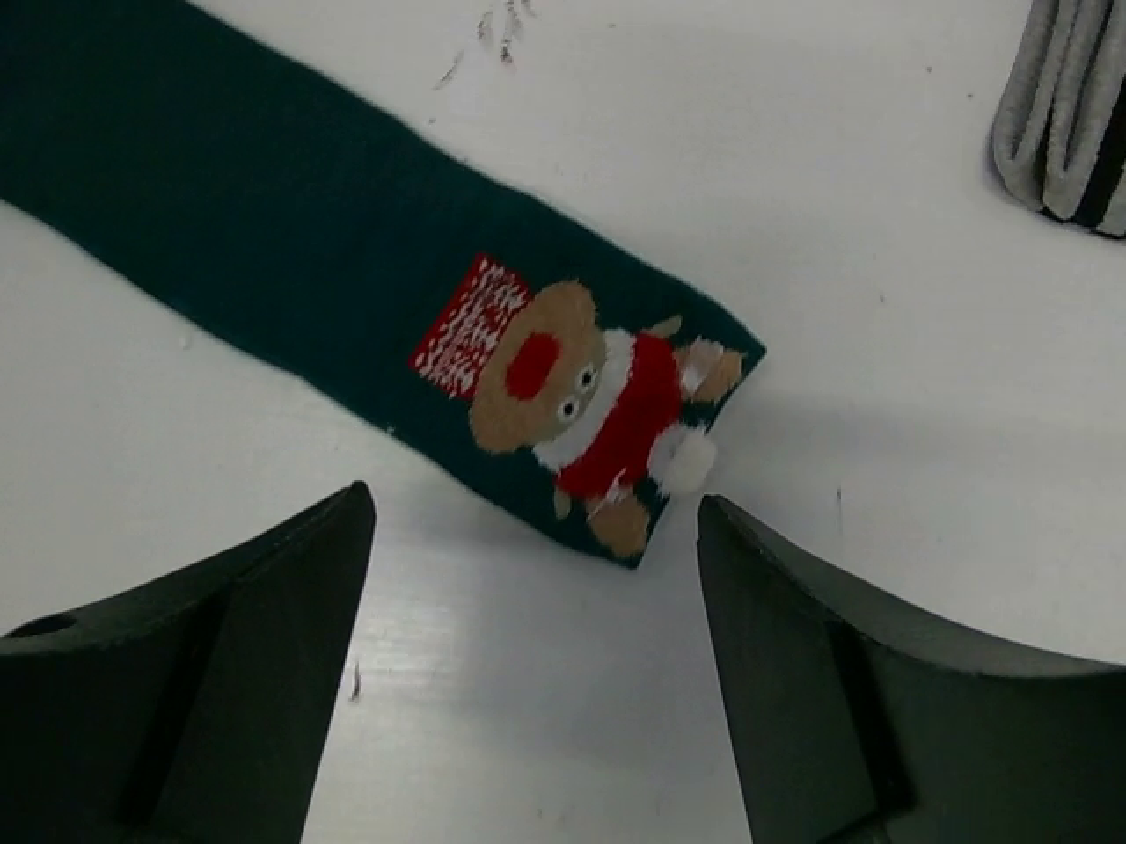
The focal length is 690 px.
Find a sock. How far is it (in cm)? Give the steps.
Location: (541, 361)
Edges: (279, 366), (412, 135)
Apparent size = sqrt((412 - 279)**2 + (366 - 135)**2) = 267 px
Real size ~ 8.3 cm
Depth = focal length * real size / apparent size = 690 * 8.3 / 267 = 21.4 cm
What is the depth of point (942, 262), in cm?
22.2
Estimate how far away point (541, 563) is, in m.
0.22
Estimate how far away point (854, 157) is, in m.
0.22
